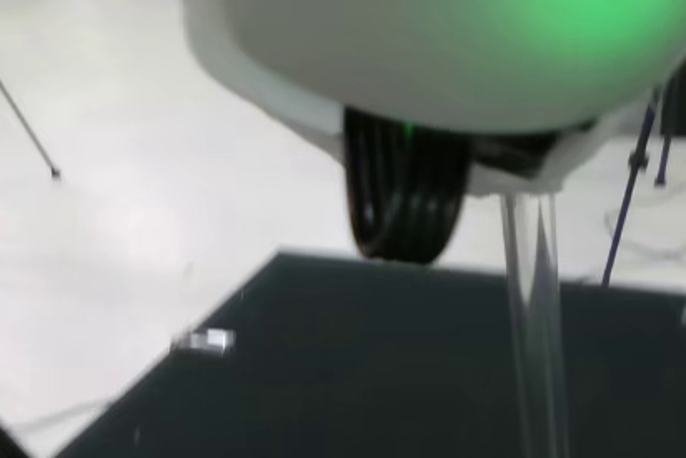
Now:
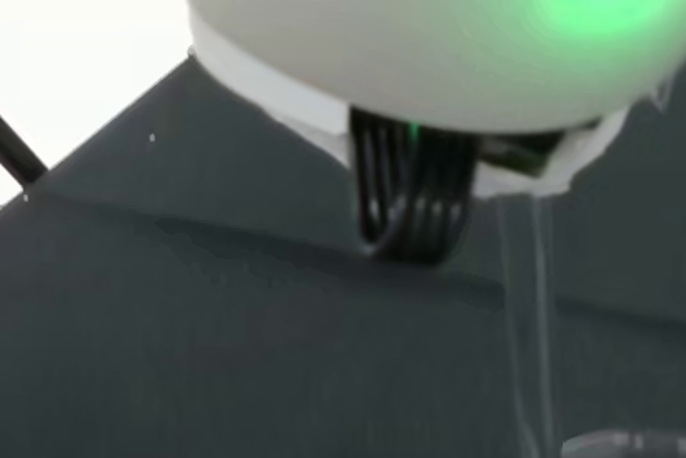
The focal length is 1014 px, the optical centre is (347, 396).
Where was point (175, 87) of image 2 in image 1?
[159, 383]
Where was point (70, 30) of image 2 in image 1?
[51, 258]
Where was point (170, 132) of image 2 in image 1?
[154, 430]
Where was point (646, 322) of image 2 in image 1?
out of view
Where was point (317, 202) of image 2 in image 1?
out of view
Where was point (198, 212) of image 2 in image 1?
out of view
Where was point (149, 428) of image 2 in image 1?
out of view
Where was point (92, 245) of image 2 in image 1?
out of view
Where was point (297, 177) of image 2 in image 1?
out of view
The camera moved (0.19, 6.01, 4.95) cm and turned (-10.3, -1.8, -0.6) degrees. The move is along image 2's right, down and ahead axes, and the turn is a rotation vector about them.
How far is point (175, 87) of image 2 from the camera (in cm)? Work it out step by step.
In image 1: (159, 383)
Lens distortion: small
Corrected for the turn = (159, 383) rotated by (10.3, 1.8, 0.6) degrees = (190, 197)
Disparity in y = 197 − 87 = 110 px
Pixels from centre = 197 − 396 = -199 px
Depth = (focal length × move down − pixels from centre × move ahead) ÷ disparity = (1014 × 6.01 − (-199) × 4.95) ÷ 110 = (6094.14 − (-985.05)) ÷ 110 = 7079.19 ÷ 110 = 64.4 cm
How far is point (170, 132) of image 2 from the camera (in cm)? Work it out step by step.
In image 1: (154, 430)
Lens distortion: small
Corrected for the turn = (154, 430) rotated by (10.3, 1.8, 0.6) degrees = (186, 245)
Disparity in y = 245 − 132 = 113 px
Pixels from centre = 245 − 396 = -151 px
Depth = (focal length × move down − pixels from centre × move ahead) ÷ disparity = (1014 × 6.01 − (-151) × 4.95) ÷ 113 = (6094.14 − (-747.45)) ÷ 113 = 6841.59 ÷ 113 = 60.5 cm
